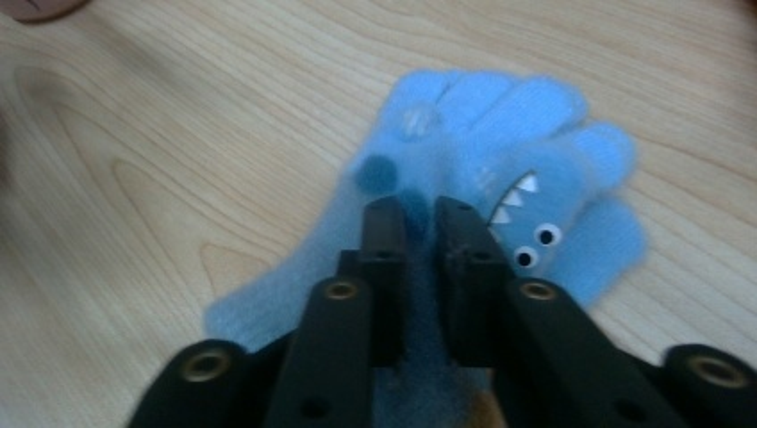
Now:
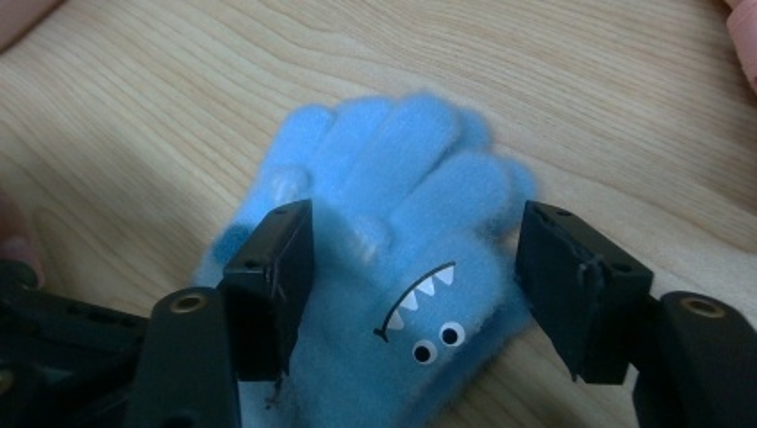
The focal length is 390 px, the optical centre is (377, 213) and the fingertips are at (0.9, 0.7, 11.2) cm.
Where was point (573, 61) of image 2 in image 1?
[638, 51]
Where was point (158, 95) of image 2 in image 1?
[238, 61]
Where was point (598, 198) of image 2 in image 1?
[674, 162]
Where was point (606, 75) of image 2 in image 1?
[668, 63]
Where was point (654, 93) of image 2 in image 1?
[711, 79]
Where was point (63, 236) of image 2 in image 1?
[146, 186]
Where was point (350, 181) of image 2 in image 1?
[479, 126]
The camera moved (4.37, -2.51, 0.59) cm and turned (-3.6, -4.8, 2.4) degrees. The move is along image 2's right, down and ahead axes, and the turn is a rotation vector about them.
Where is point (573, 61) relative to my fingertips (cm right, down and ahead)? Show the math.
Same point in image 1: (638, 51)
Lens distortion: small
With the camera's turn undone = (638, 51) rotated by (3.6, 4.8, -2.4) degrees = (689, -3)
Disparity in x = 689 - 573 = 116 px
Pixels from centre = 689 - 377 = 312 px
Depth = (focal length * move right - pixels from centre * move ahead) / disparity = (390 * 4.37 - 312 * 0.59) / 116 = (1704.3 - 184.08) / 116 = 1520.22 / 116 = 13.1 cm
Right of the camera = (x - centre x) * depth / focal length = (573 - 377) * 13.1 / 390 = 6.6 cm
Down from the camera = (y - centre y) * depth / focal length = (61 - 213) * 13.1 / 390 = -5.1 cm
Offset = (right, down, depth) - fingertips = (6.6, -5.1, 13.1) - (0.9, 0.7, 11.2) = (5.7, -5.8, 1.9) cm
Between the fingers? no
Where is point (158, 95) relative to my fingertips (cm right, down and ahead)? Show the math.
Same point in image 1: (238, 61)
Lens distortion: small
With the camera's turn undone = (238, 61) rotated by (3.6, 4.8, -2.4) degrees = (264, 42)
Disparity in x = 264 - 158 = 106 px
Pixels from centre = 264 - 377 = -113 px
Depth = (focal length * move right - pixels from centre * move ahead) / disparity = (390 * 4.37 - (-113) * 0.59) / 106 = (1704.3 - (-66.67)) / 106 = 1770.97 / 106 = 16.7 cm
Right of the camera = (x - centre x) * depth / focal length = (158 - 377) * 16.7 / 390 = -9.4 cm
Down from the camera = (y - centre y) * depth / focal length = (95 - 213) * 16.7 / 390 = -5.1 cm
Offset = (right, down, depth) - fingertips = (-9.4, -5.1, 16.7) - (0.9, 0.7, 11.2) = (-10.3, -5.8, 5.5) cm
Between the fingers? no
